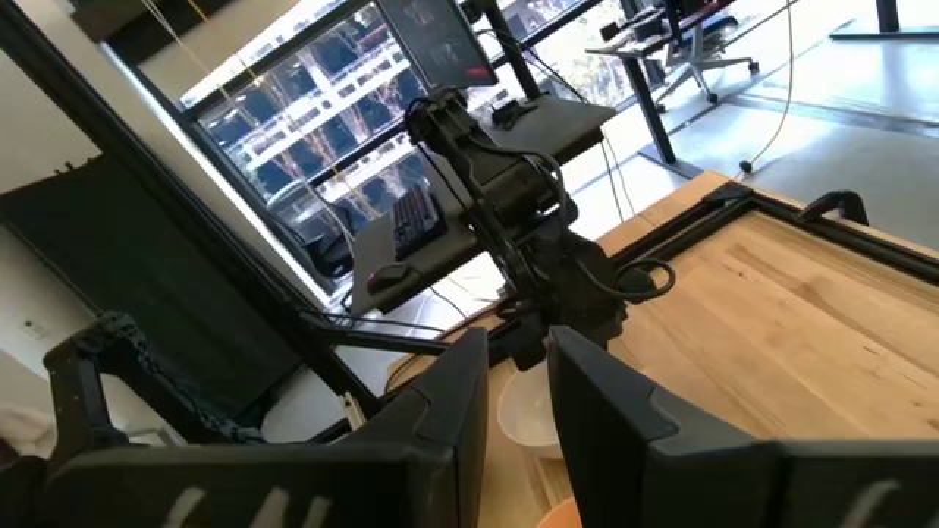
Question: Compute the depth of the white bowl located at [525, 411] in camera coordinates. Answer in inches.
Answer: 24.9 inches

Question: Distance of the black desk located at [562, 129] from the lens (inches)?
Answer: 46.7 inches

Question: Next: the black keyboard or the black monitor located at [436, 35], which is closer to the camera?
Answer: the black monitor

